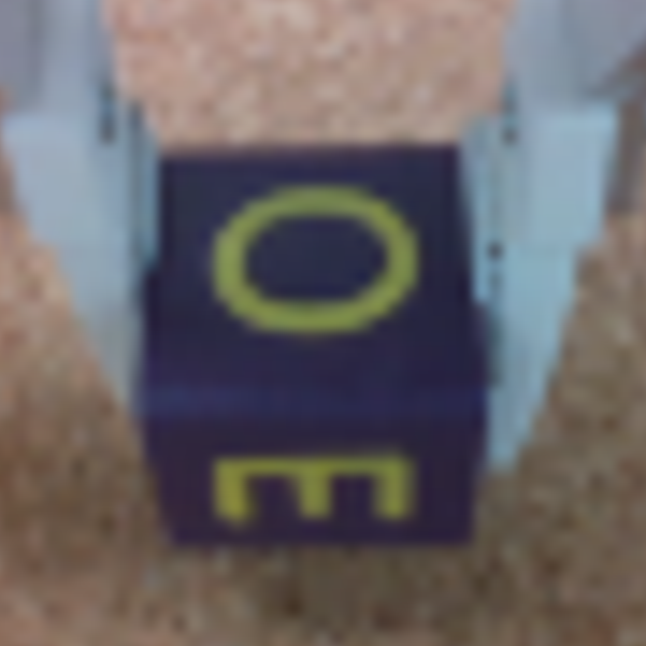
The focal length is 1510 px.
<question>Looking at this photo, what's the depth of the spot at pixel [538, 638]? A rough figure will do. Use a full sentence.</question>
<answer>Relative to the camera, the spot at pixel [538, 638] sits at a depth of 7 inches.</answer>
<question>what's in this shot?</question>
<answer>A dark purple block with yellow-green letters sits between two pale blue-grey gripper fingers, over a speckled tan surface.</answer>
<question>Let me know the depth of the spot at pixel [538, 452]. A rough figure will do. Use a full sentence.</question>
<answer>The depth at the spot at pixel [538, 452] is 8 inches.</answer>
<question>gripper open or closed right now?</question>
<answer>Partly open, around a block</answer>
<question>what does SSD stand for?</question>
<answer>Solid-state drive</answer>
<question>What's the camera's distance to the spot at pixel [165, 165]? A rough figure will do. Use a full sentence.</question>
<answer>The camera is separated from the spot at pixel [165, 165] by 7 inches.</answer>
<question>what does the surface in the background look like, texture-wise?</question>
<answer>It's speckled and grainy in tan and brown, a bit like cork.</answer>
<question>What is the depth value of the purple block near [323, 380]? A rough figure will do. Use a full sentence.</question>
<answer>The depth at the purple block near [323, 380] is 6 inches.</answer>
